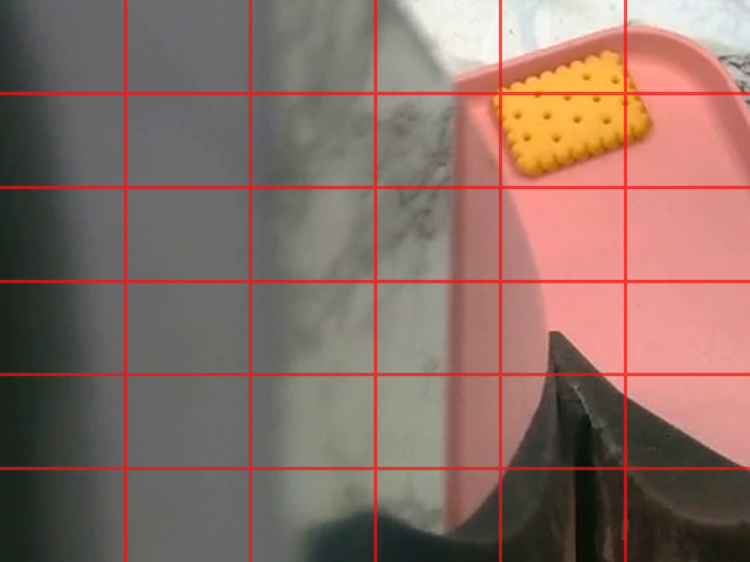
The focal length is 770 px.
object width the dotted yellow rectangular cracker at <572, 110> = 47 mm
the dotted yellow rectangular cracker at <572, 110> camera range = 256 mm
